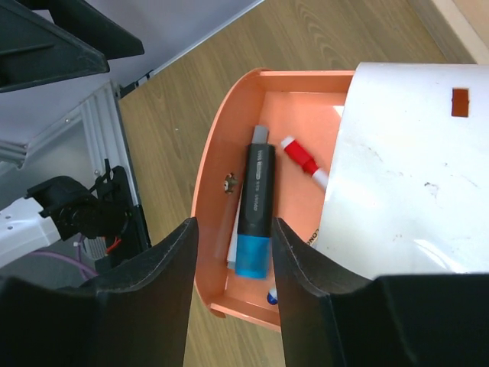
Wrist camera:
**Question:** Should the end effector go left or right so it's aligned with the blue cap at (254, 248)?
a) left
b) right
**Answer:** b) right

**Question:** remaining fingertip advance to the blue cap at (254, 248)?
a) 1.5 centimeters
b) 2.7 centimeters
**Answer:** b) 2.7 centimeters

